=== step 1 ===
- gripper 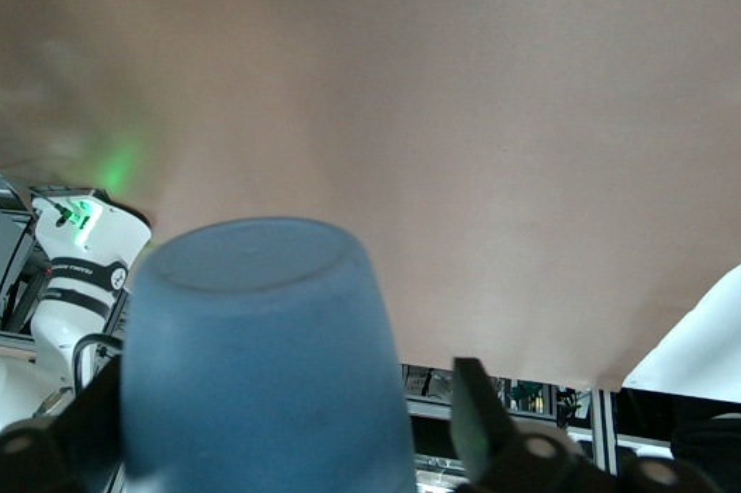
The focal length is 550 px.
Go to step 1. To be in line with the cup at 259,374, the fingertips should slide 6 millimeters left.
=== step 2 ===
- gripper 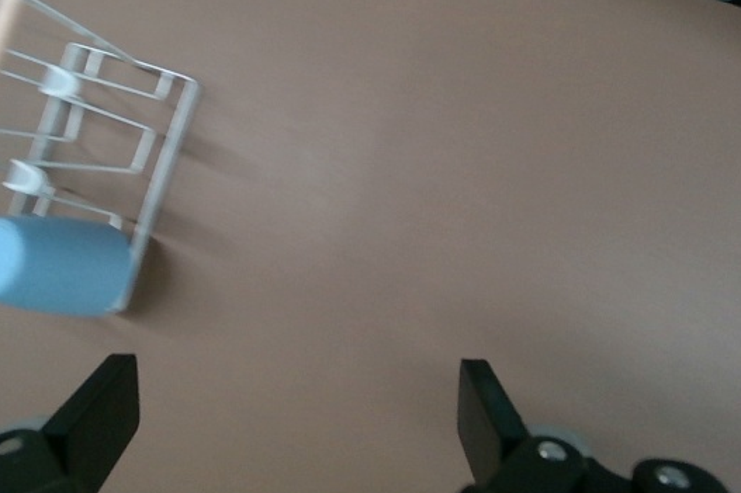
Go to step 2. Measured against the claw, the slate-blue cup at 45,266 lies left.
